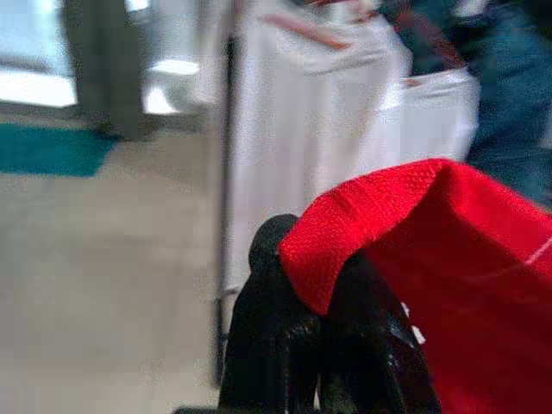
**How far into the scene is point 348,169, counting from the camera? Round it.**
0.57 meters.

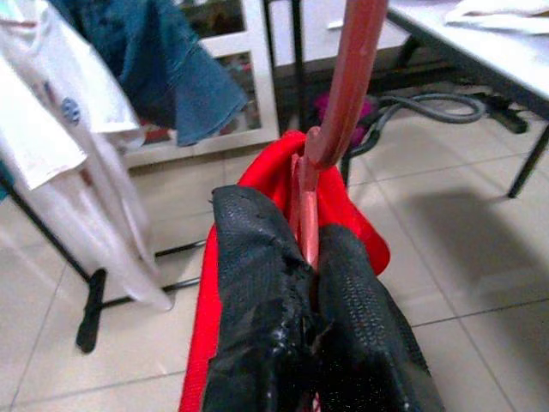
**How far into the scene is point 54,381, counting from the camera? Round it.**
0.86 meters.

